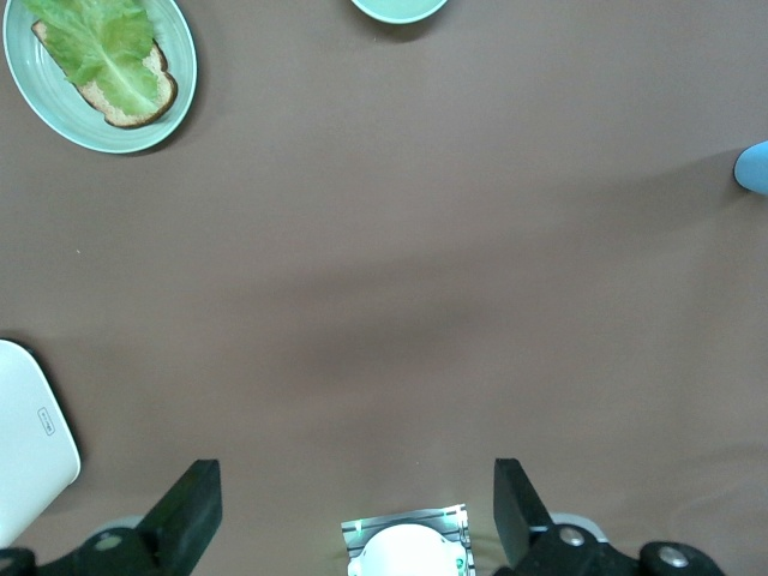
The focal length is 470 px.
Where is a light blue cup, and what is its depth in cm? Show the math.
Position in the image: (750, 171)
Edges: (751, 147), (751, 190)
Size in pixels = 190 − 147 = 43 px
True size ≈ 5.3 cm
Depth = focal length × true size ÷ size in pixels = 470 × 5.3 ÷ 43 = 57.9 cm
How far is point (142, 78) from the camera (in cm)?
50.1
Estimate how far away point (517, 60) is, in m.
0.537
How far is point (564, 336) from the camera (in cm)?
63.9
